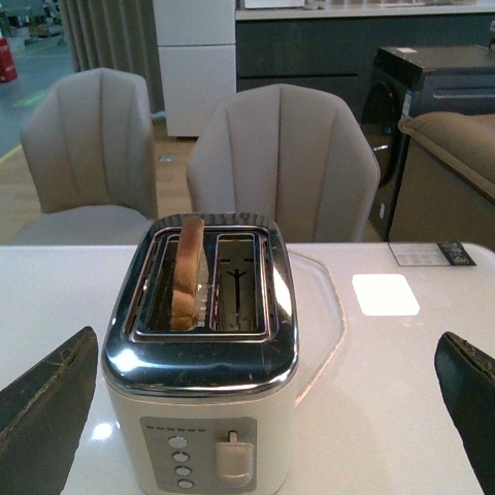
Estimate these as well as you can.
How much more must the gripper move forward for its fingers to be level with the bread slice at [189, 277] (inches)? 8.2 in
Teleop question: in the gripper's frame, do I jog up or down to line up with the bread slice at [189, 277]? down
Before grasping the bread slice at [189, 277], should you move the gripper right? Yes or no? no
